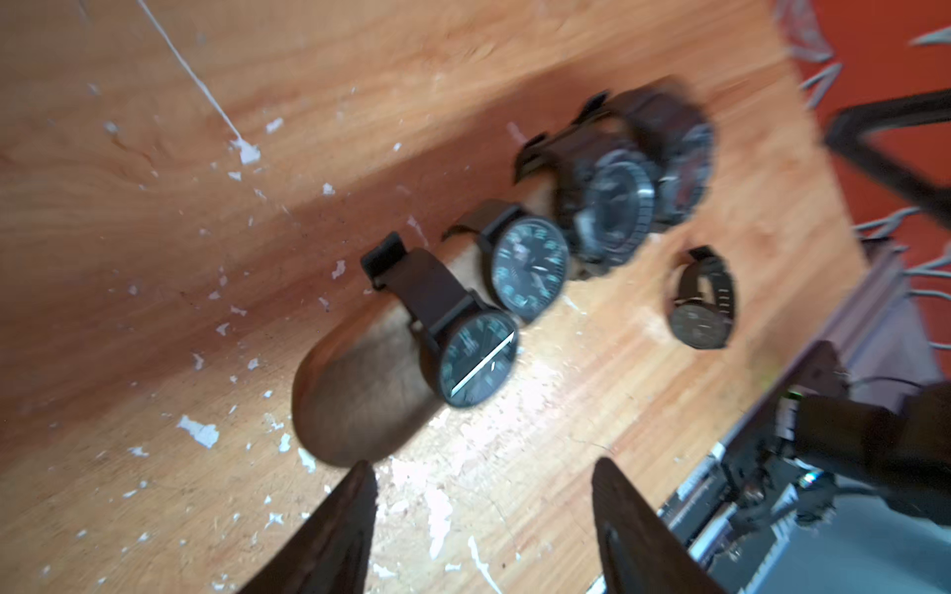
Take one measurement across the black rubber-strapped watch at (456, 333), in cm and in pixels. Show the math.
Real size: about 7.6 cm
Endpoints: (380, 244), (500, 385)
Apparent size = sqrt((500 - 380)^2 + (385 - 244)^2) = 185 px
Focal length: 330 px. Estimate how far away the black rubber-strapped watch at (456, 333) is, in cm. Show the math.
Depth = focal length * real size / apparent size = 330 * 7.6 / 185 = 13.6 cm
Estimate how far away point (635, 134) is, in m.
0.17
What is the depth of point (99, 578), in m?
0.15
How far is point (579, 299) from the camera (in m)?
0.26
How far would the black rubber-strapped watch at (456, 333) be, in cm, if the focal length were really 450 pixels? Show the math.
Depth = focal length * real size / apparent size = 450 * 7.6 / 185 = 18.5 cm
